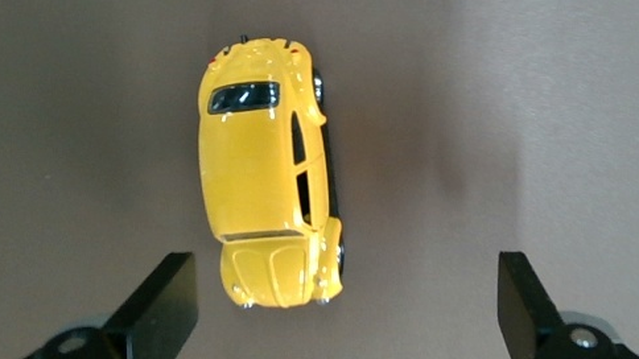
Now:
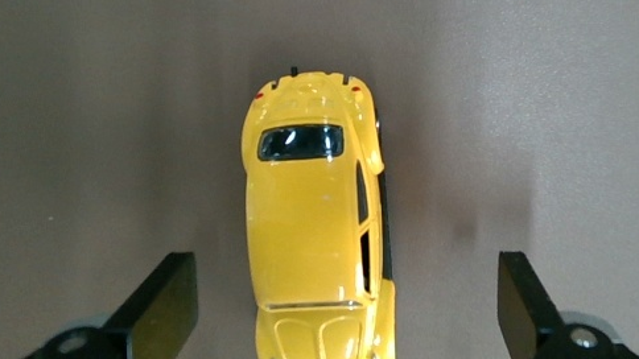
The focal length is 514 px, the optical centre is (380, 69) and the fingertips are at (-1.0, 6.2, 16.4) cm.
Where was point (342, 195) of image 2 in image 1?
[278, 140]
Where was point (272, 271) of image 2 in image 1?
[225, 207]
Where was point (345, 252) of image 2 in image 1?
[282, 188]
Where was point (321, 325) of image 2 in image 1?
[270, 254]
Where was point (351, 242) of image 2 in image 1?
[287, 179]
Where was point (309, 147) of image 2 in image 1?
[250, 101]
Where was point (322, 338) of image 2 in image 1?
[273, 266]
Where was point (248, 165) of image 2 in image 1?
[202, 120]
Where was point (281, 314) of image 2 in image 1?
[237, 245]
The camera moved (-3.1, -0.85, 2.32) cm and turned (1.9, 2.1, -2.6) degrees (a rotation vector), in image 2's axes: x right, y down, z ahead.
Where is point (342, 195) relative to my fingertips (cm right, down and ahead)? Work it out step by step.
Same point in image 1: (278, 140)
Lens distortion: small
With the camera's turn undone = (278, 140) rotated by (-1.9, -2.1, 2.6) degrees = (254, 153)
Parallax in x = 254 - 342 = -88 px
Pixels from centre = 254 - 380 = -126 px
Depth = (focal length * move right - pixels from centre * move ahead) / parallax = (514 * (-3.1) - (-126) * 2.32) / (-88) = (-1593.4 - (-292.32)) / (-88) = -1301.08 / (-88) = 14.8 cm
Right of the camera = (x - centre x) * depth / focal length = (342 - 380) * 14.8 / 514 = -1.1 cm
Down from the camera = (y - centre y) * depth / focal length = (195 - 69) * 14.8 / 514 = 3.6 cm
From the fingertips = (right, down, depth) - fingertips = (-1.1, 3.6, 14.8) - (-1.0, 6.2, 16.4) = (-0.1, -2.6, -1.6) cm
Between the fingers? no
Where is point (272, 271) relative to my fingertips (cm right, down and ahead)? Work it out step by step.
Same point in image 1: (225, 207)
Lens distortion: small
With the camera's turn undone = (225, 207) rotated by (-1.9, -2.1, 2.6) degrees = (196, 219)
Parallax in x = 196 - 272 = -76 px
Pixels from centre = 196 - 380 = -184 px
Depth = (focal length * move right - pixels from centre * move ahead) / parallax = (514 * (-3.1) - (-184) * 2.32) / (-76) = (-1593.4 - (-426.88)) / (-76) = -1166.52 / (-76) = 15.3 cm
Right of the camera = (x - centre x) * depth / focal length = (272 - 380) * 15.3 / 514 = -3.2 cm
Down from the camera = (y - centre y) * depth / focal length = (271 - 69) * 15.3 / 514 = 6.0 cm
From the fingertips = (right, down, depth) - fingertips = (-3.2, 6.0, 15.3) - (-1.0, 6.2, 16.4) = (-2.2, -0.2, -1.1) cm
Between the fingers? maybe
